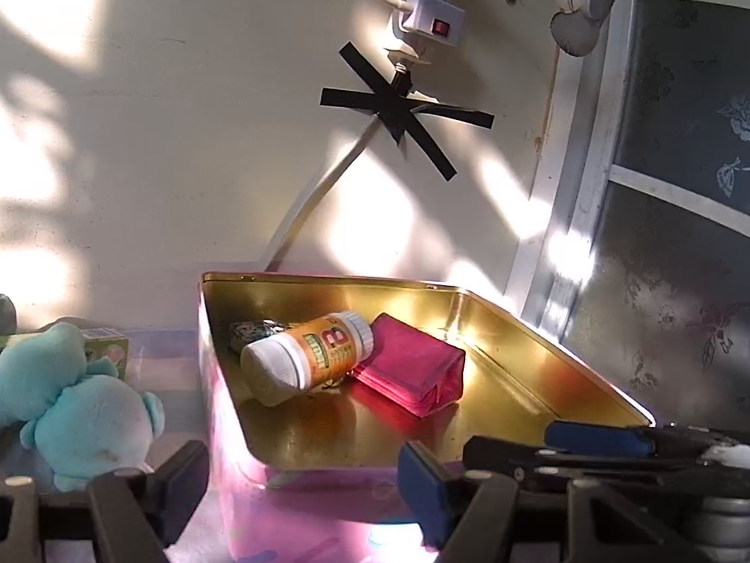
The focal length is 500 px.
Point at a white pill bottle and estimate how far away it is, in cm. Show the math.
Pixel: (281, 366)
Edge pixels: (296, 326), (321, 384)
Apparent size = √((321 − 296)² + (384 − 326)²) = 63 px
True size ≈ 4.9 cm
Distance = focal length × true size / apparent size = 500 × 4.9 / 63 = 38.9 cm
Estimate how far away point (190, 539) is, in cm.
25.0
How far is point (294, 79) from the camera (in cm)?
43.9
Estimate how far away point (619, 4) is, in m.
0.451
